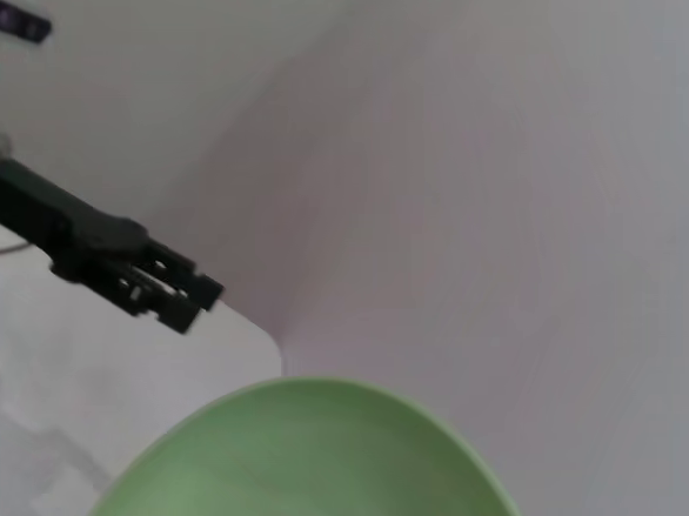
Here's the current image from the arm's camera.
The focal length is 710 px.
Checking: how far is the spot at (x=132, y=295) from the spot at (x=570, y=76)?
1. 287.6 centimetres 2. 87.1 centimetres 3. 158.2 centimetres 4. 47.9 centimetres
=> 4
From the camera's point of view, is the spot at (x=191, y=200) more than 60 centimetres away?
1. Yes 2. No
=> 1
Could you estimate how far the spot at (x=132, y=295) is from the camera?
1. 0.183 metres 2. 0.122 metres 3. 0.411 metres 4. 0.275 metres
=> 3
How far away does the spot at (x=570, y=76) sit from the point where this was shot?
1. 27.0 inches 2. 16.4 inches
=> 1
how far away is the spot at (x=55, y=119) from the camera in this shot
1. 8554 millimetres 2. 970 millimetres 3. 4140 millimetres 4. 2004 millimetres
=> 2
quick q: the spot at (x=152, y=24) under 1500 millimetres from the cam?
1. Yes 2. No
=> 1
